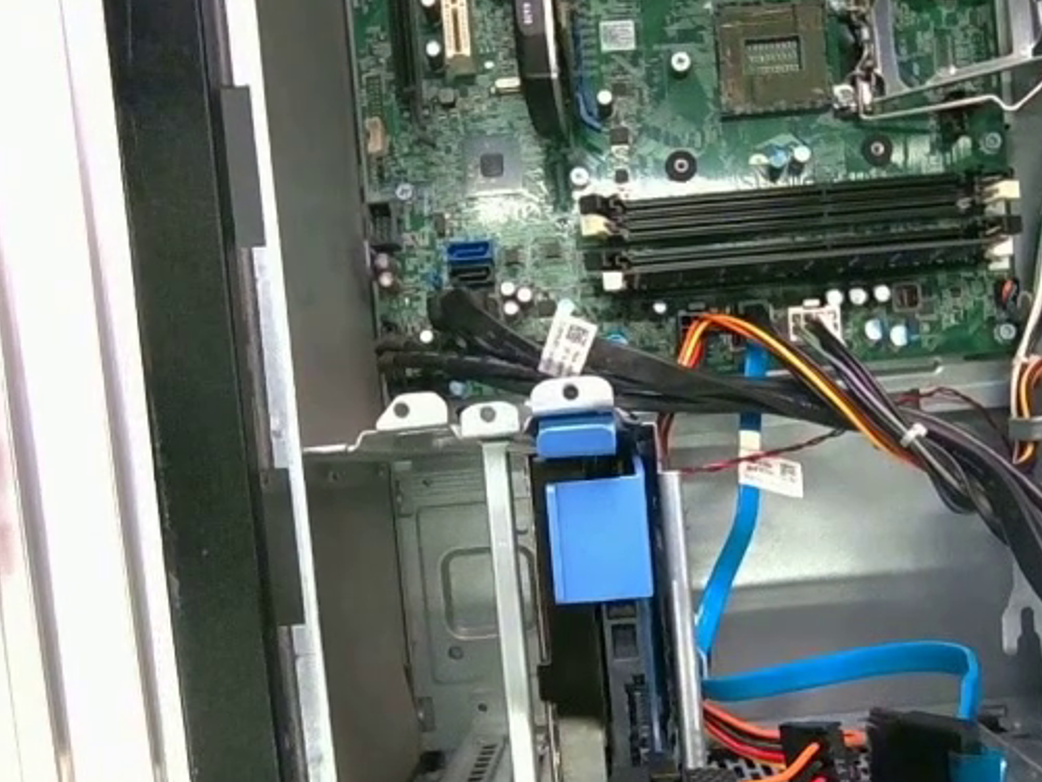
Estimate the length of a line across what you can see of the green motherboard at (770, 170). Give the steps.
Real size: about 24.3 cm
Opposite edges: (365, 170), (1005, 170)
Apparent size = 1005 - 365 = 640 px
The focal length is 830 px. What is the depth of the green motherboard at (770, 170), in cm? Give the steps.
Distance from the camera = focal length * real size / apparent size = 830 * 24.3 / 640 = 31.5 cm
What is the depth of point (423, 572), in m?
0.330
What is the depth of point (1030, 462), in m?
0.288
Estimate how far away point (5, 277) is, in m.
0.332
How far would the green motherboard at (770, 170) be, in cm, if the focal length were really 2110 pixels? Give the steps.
Distance from the camera = focal length * real size / apparent size = 2110 * 24.3 / 640 = 80.1 cm
